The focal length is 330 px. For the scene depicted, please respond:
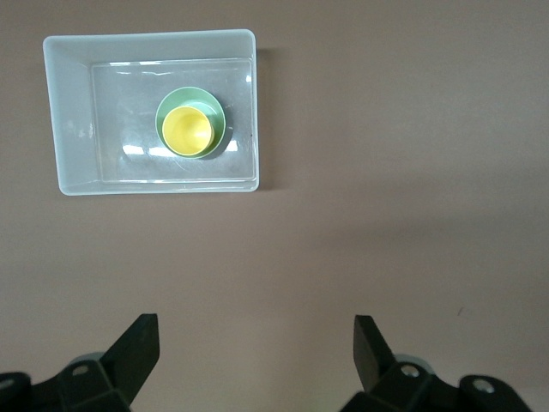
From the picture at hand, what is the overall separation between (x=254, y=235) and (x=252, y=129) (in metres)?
0.196

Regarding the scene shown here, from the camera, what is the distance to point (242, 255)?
0.631 metres

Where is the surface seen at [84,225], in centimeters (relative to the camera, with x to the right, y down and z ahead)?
(-36.7, 3.0, 62.9)

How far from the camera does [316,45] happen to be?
0.580 metres

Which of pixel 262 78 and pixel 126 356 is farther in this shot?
pixel 262 78

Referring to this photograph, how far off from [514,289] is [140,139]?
29.92 inches

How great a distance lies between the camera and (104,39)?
1.612ft

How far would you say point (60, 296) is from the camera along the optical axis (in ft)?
2.124

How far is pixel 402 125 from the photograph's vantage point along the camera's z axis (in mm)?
595

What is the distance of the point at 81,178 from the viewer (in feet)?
1.865

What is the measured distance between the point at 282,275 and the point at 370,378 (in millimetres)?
514

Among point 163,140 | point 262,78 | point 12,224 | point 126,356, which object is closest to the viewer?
point 126,356

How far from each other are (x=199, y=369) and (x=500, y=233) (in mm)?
638

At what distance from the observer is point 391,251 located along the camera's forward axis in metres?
0.625

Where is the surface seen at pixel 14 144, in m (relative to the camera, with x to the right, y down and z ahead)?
(-0.487, -0.121, 0.611)

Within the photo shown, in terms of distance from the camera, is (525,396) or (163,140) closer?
(163,140)

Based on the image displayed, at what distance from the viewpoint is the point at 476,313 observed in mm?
637

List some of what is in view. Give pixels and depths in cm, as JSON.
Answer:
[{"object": "cup", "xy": [188, 132], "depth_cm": 56.4}, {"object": "bowl", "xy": [215, 108], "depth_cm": 57.7}, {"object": "box", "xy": [73, 112], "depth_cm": 55.2}]
